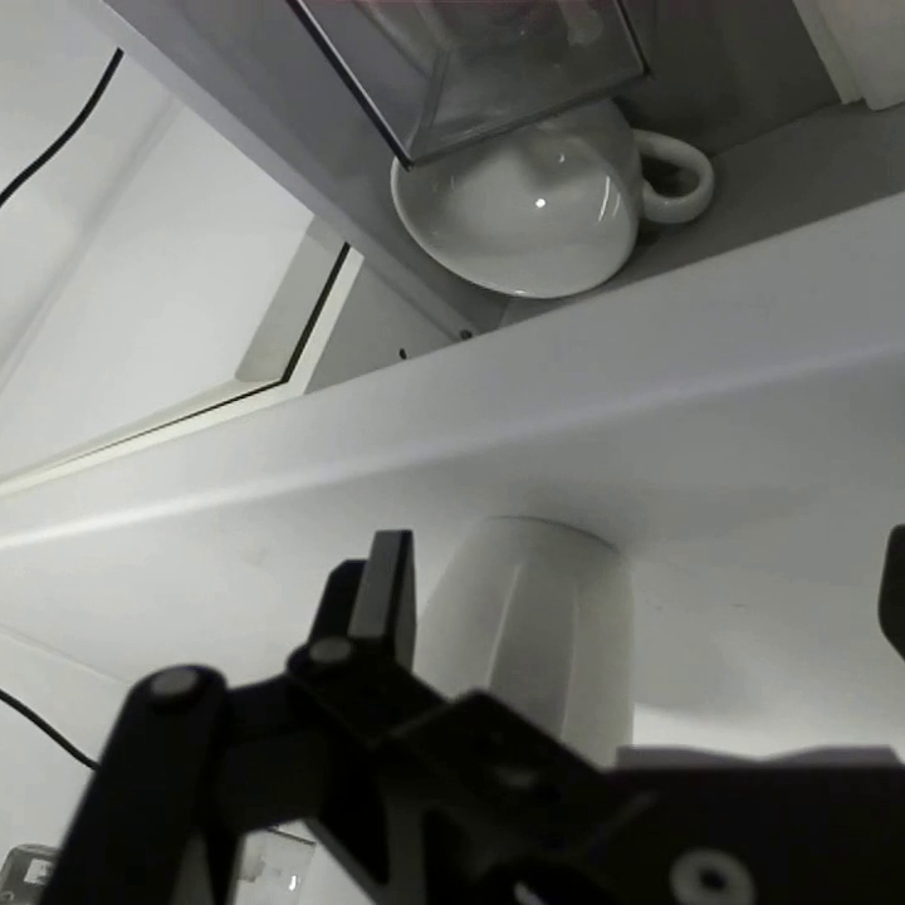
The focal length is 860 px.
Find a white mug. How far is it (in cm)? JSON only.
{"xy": [538, 616], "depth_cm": 18.1}
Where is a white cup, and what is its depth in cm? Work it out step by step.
Position in the image: (526, 208)
Opposite edges: (422, 245), (709, 162)
Size in pixels = sqrt((709 - 422)^2 + (245 - 162)^2) = 299 px
Real size: about 11.9 cm
Depth = focal length * real size / size in pixels = 860 * 11.9 / 299 = 34.2 cm
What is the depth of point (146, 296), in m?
0.556
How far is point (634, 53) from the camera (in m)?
0.247
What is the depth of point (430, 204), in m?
0.356
